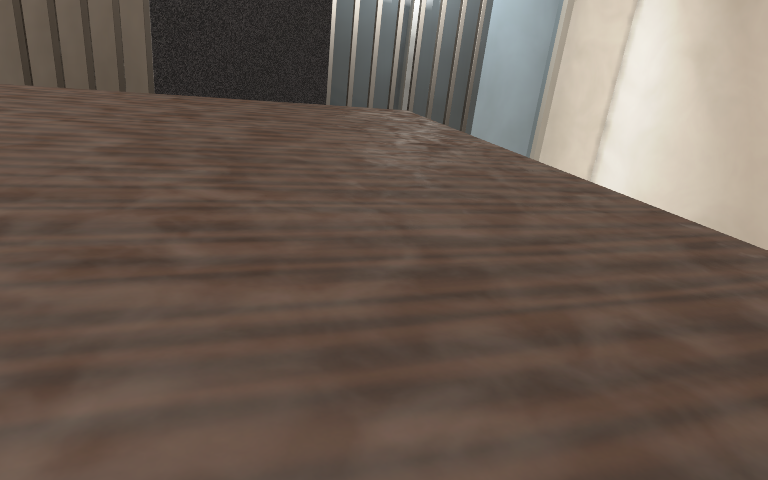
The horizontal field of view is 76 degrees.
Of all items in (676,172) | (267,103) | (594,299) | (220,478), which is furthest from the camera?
(676,172)

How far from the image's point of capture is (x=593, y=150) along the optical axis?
10.095 feet

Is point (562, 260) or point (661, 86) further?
point (661, 86)

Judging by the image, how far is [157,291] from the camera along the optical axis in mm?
224

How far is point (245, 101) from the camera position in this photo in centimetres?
85.0

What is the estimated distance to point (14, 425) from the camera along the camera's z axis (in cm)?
14.4

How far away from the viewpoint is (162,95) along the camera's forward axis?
2.657 feet

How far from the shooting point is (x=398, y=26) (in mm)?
2195

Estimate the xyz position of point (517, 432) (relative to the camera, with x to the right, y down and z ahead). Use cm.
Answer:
(4.4, 6.4, 16.4)

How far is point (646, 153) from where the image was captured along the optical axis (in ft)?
9.07

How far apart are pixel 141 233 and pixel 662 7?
10.241 feet

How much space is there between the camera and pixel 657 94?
268.6 centimetres

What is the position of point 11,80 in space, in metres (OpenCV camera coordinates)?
(-1.400, -0.600, 1.856)

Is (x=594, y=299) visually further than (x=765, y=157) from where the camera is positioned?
No

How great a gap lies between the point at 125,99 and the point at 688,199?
2.66 m

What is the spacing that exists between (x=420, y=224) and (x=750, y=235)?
2535 millimetres

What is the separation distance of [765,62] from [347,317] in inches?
107.25

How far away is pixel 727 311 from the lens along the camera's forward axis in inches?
10.59

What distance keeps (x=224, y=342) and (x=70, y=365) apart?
0.168 feet

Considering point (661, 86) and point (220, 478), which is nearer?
point (220, 478)

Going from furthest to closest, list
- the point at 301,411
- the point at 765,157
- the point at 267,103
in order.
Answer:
1. the point at 765,157
2. the point at 267,103
3. the point at 301,411

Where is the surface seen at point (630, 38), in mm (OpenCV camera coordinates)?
(1416, -1157, 2835)

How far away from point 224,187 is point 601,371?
292 millimetres
